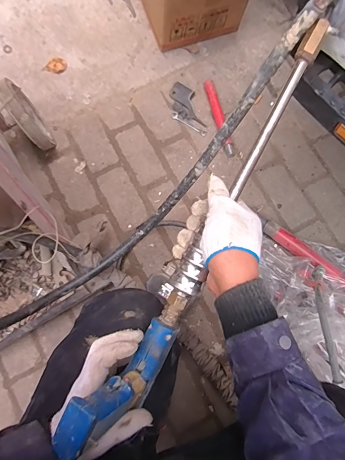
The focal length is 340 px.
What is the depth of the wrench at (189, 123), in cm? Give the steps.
Edge pixels: (172, 113), (206, 132)
Real size parallel to the image plane ~ 11.6 cm
Size in the image = sqrt((206 - 172)**2 + (132 - 113)**2) = 39 px
Distance = focal length * real size / size in the image = 340 * 11.6 / 39 = 101.1 cm
